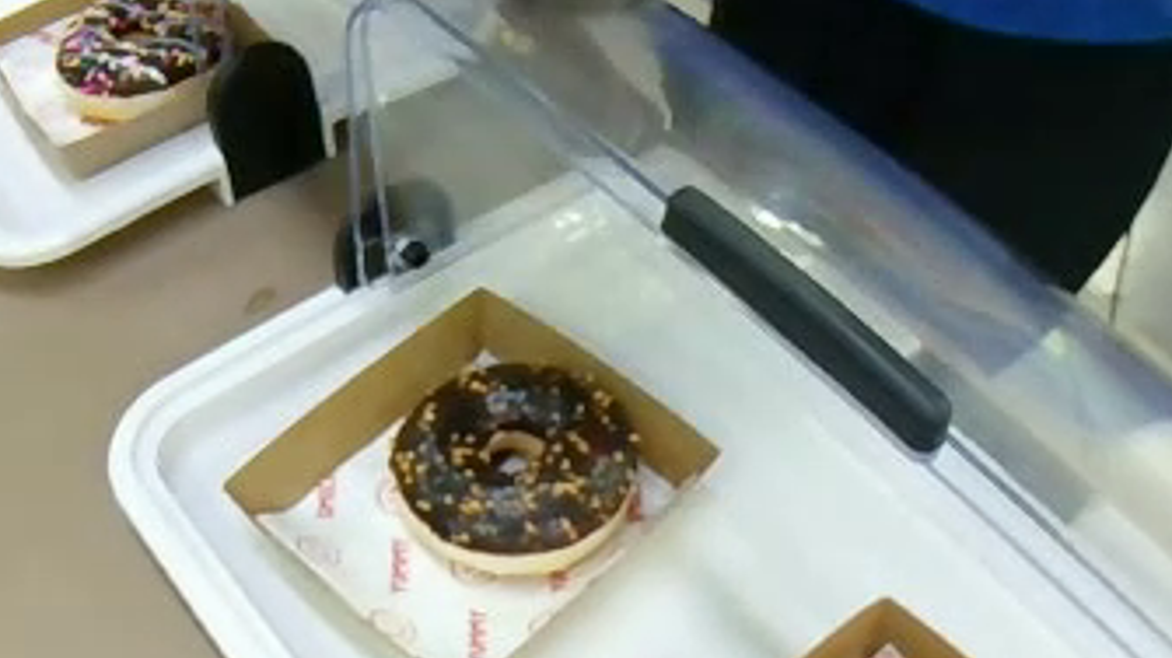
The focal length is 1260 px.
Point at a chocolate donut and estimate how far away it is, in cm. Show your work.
Position in the image: (519, 456)
Edges: (393, 469), (634, 469)
Apparent size = 634 - 393 = 241 px
True size: about 9.1 cm
Depth = focal length * true size / apparent size = 1260 * 9.1 / 241 = 47.6 cm
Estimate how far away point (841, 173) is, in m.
0.36
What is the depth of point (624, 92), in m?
0.37
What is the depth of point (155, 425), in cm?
48.3
